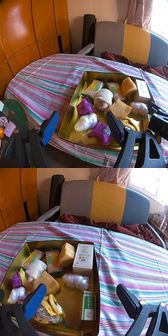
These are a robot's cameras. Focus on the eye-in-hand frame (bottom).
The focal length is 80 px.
What's the depth of the white box at (83, 258) in this frame?
23.0 cm

What's the depth of the green box at (88, 305) in this frame?
15.2 cm

What's the depth of the grey-yellow-blue chair at (106, 203) in this frame?
80.6 cm

What's the depth of the spot at pixel (83, 273) in this frame?
21.9 cm

What's the depth of the knitted pouch at (52, 305) in this frame?
13.6 cm

What's the depth of the striped tablecloth at (136, 261) in this frame?
31.3 cm

Which is closer: the spot at pixel (150, 277), the gold metal tin at (70, 302)?
The gold metal tin at (70, 302)

What's the z-distance of the spot at pixel (26, 216) from the camera?
90.9 cm

